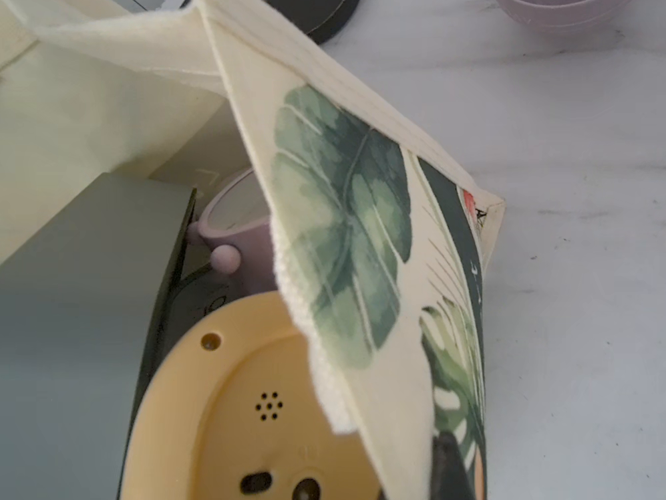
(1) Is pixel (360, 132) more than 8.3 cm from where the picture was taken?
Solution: yes
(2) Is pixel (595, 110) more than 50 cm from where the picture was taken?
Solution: no
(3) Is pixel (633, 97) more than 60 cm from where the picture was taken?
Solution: no
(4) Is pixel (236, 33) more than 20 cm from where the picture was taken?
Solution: no
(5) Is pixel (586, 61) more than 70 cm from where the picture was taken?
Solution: no
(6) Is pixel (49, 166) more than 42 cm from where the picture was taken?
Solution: no
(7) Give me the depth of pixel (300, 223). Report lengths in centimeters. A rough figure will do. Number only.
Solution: 7
